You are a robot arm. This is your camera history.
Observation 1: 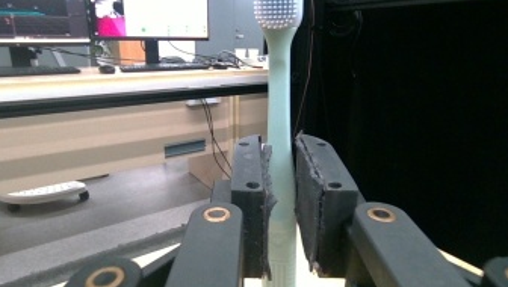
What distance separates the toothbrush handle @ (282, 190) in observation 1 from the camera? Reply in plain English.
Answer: About 0.11 m from the camera.
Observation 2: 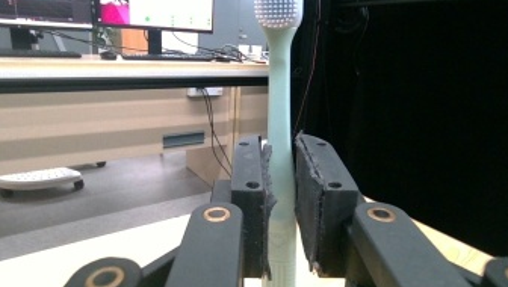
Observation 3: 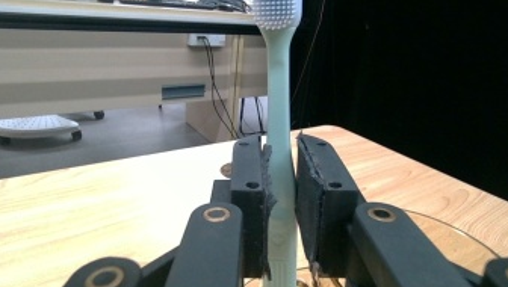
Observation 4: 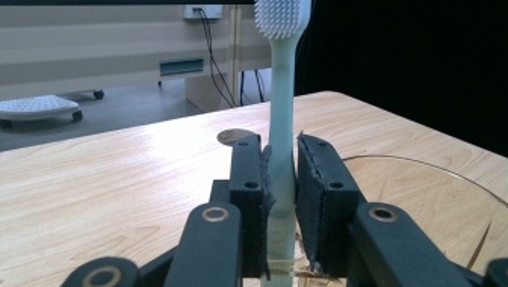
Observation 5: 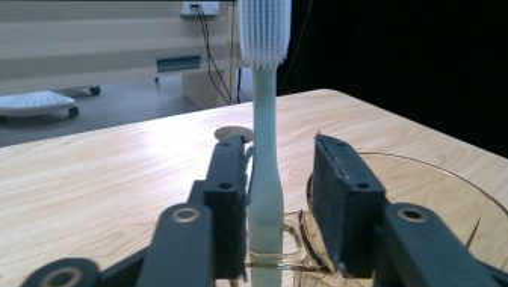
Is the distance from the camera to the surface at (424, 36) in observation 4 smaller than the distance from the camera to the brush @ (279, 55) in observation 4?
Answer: no
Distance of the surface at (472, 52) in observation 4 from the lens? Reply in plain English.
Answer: Depth: 1.07 m.
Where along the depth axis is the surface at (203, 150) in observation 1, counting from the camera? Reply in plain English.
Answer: Around 1.71 m.
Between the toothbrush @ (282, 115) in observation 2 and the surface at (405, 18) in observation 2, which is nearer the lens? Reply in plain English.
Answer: The closer one is the toothbrush @ (282, 115) in observation 2.
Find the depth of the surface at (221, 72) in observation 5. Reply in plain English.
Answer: Around 1.70 m.
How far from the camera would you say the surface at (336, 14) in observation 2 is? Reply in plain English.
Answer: The surface at (336, 14) in observation 2 sits about 1.45 m away.
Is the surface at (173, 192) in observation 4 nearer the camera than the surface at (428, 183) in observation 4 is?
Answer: no
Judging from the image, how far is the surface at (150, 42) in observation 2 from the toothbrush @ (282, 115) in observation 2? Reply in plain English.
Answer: Around 1.87 m, point to point.
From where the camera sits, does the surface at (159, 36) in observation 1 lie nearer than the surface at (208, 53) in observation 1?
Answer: yes
